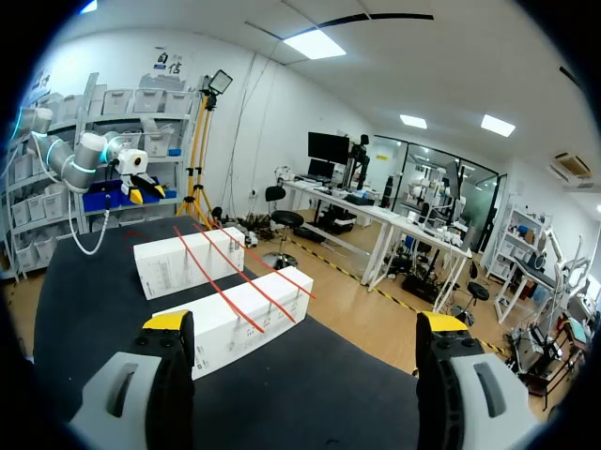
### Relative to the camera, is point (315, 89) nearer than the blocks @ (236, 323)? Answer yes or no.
no

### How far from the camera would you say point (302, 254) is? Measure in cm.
235.2 cm

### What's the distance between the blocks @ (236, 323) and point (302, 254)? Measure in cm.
212.0 cm

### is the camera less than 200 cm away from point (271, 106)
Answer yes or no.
no

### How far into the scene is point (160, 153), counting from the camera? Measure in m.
1.348 m

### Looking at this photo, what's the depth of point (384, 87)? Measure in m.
2.507 m

